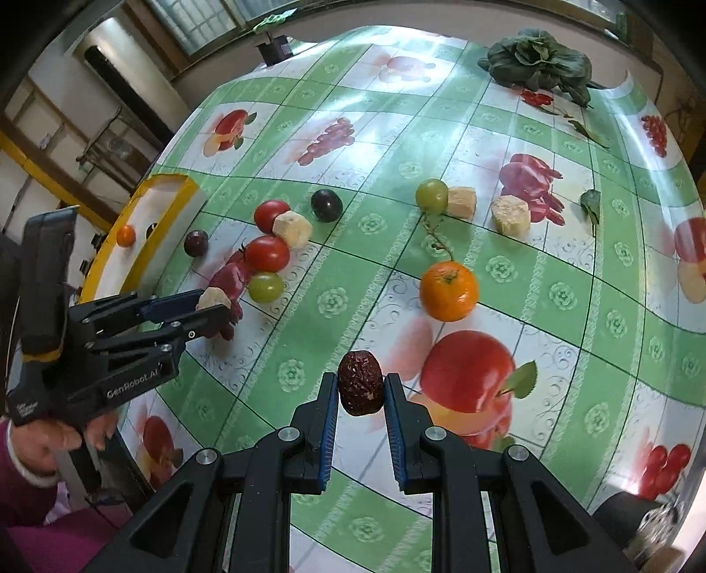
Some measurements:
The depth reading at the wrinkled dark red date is 4.4 in.
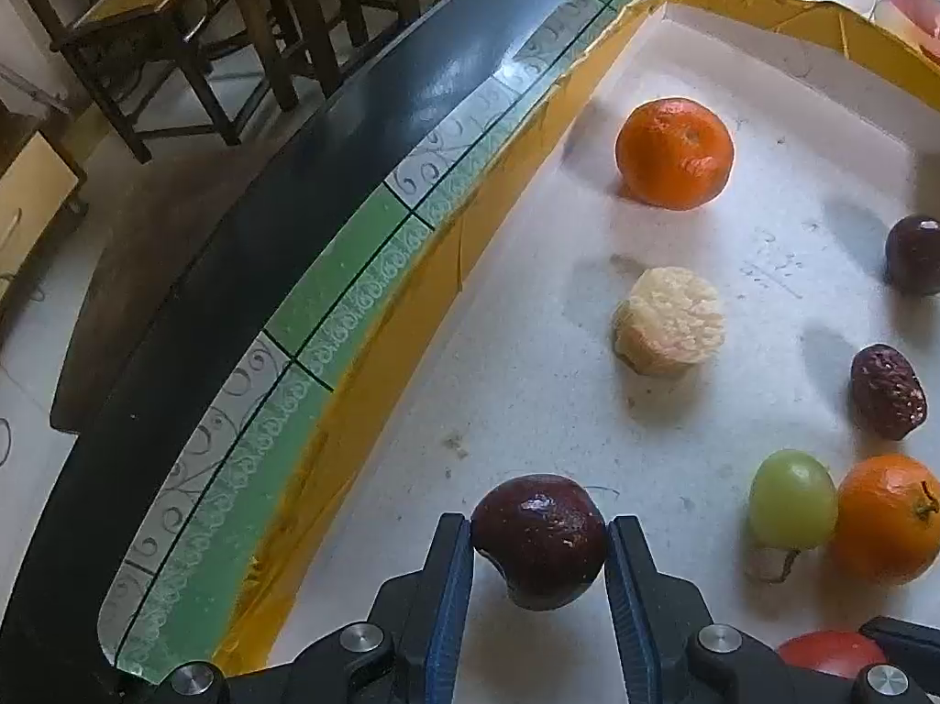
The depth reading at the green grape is 5.1 in.
